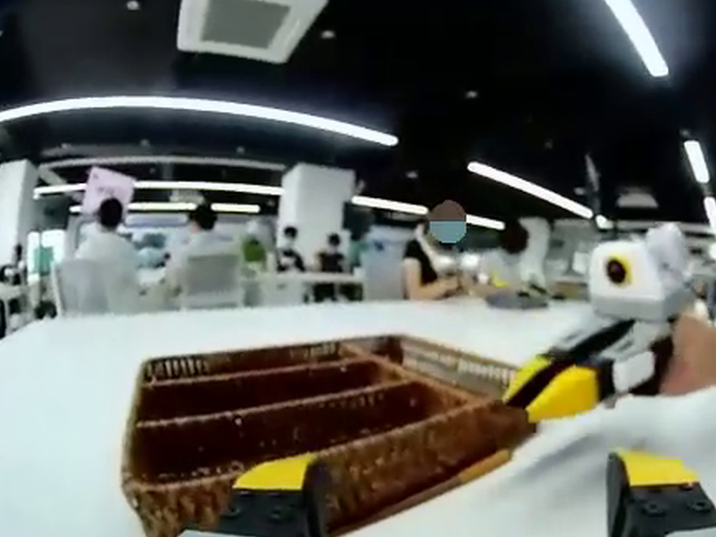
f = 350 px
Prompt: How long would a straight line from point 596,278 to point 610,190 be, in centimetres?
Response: Roughly 444.9 centimetres

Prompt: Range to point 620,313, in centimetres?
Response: Roughly 21.6 centimetres

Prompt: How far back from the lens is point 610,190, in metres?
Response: Roughly 3.456 metres

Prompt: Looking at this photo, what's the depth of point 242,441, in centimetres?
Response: Roughly 21.8 centimetres

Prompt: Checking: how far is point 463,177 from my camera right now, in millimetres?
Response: Roughly 4444 millimetres

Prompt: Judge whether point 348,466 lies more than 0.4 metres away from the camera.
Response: No

